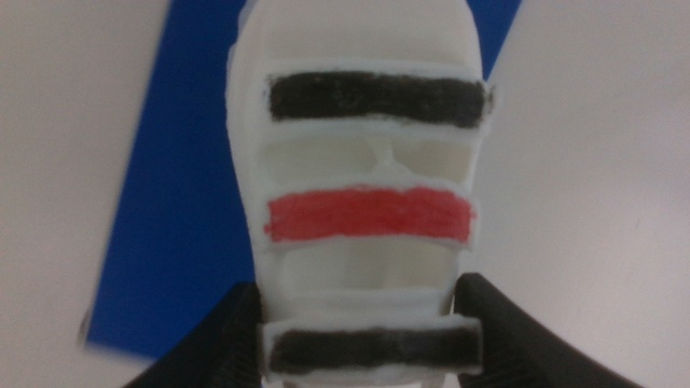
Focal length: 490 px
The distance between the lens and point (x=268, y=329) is 9 cm.
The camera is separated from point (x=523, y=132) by 16 cm.
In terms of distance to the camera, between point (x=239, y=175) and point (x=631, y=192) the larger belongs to point (x=631, y=192).
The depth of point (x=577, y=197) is 16 cm.
